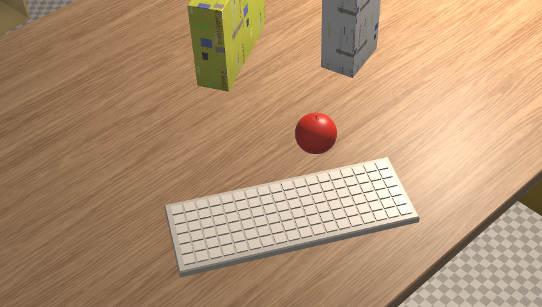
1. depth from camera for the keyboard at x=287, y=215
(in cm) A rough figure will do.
Roughly 114 centimetres.
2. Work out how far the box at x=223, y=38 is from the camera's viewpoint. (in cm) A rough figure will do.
Roughly 128 centimetres.
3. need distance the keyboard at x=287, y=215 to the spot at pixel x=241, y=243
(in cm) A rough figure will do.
Roughly 8 centimetres.
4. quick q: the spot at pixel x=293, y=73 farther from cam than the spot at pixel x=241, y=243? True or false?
True.
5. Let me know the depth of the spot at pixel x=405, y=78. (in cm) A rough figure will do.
Roughly 138 centimetres.
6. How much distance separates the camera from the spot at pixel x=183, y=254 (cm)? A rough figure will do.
Roughly 110 centimetres.
